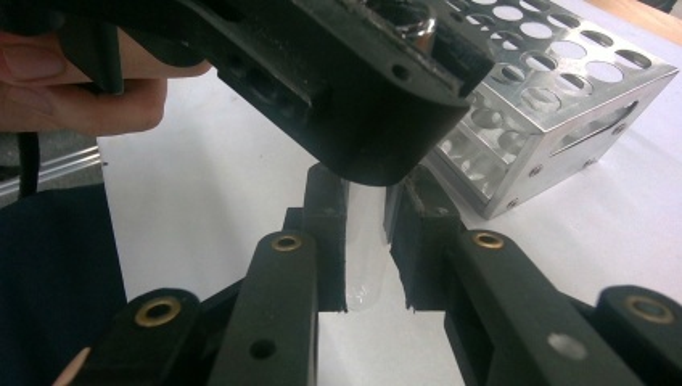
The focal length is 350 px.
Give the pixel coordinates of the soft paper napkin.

I can't tell, because I don't see any soft paper napkin.

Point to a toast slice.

I can't answer that: there isn't a toast slice in the photo.

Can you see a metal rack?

Yes.

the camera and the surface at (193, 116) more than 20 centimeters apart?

Yes.

